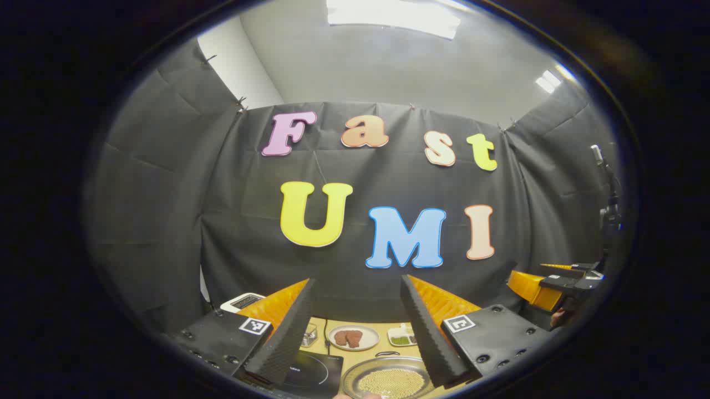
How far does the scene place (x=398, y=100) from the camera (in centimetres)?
189.2

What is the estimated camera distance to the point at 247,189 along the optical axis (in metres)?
0.840

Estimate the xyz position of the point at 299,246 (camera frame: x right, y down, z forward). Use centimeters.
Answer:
(-25.5, 23.8, 75.9)

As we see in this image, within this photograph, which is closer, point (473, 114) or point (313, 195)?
point (313, 195)

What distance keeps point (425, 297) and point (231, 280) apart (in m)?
1.073

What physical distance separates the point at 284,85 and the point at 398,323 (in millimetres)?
2992

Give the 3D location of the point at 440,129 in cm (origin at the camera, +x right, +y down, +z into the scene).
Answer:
(52.8, -50.6, 92.9)

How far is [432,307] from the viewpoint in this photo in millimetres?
89

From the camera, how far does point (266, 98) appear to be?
5.478ft

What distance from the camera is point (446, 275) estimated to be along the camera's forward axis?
689 millimetres

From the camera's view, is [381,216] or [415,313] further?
[381,216]

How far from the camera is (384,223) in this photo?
2.538 ft

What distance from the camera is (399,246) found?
2.446 ft

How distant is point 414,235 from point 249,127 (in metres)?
1.259

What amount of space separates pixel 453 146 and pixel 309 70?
6.517 feet

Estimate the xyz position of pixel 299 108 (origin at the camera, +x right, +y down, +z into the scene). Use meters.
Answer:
(-0.376, -0.709, 1.002)

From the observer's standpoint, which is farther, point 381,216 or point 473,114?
point 473,114

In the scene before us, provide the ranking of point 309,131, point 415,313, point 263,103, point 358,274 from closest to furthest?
point 415,313 < point 358,274 < point 309,131 < point 263,103

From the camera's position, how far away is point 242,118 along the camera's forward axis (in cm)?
98.6

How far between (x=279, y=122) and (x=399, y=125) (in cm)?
75.0

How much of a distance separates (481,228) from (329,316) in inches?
36.15

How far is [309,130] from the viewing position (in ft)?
3.087

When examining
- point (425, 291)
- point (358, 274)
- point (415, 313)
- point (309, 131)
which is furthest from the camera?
point (309, 131)
